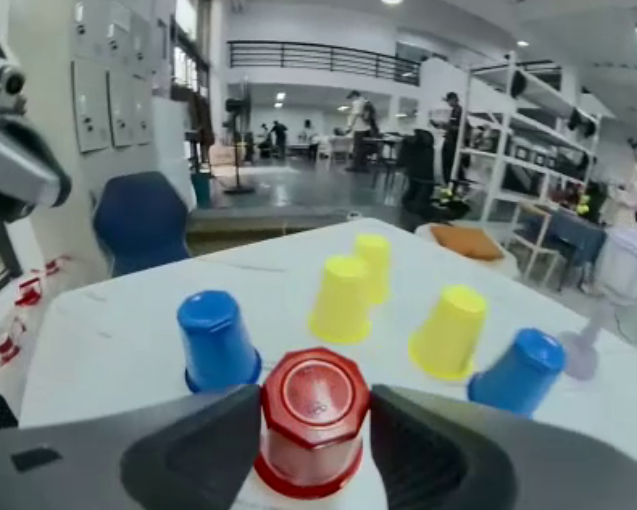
Q1. How much more distant from the viewpoint is the point at (x=202, y=242) than the point at (x=400, y=333)? Answer in a sentence.
A1. The offset in depth of the point at (x=202, y=242) relative to the point at (x=400, y=333) is 168.5 cm.

Q2. Is a blue cup visible? True or false?
A2. true

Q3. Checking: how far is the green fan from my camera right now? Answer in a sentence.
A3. I can't answer that: there isn't a green fan in the photo.

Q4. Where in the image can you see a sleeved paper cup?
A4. This photo doesn't show any sleeved paper cup.

Q5. Find a red cup. Give the pixel, then the depth in cm.
A5. (x=313, y=420), 8.5 cm

Q6. If I'm looking through this camera, how far away is the point at (x=421, y=170)? Answer in a sentence.
A6. Seen from the camera, the point at (x=421, y=170) lies at a depth of 224.9 cm.

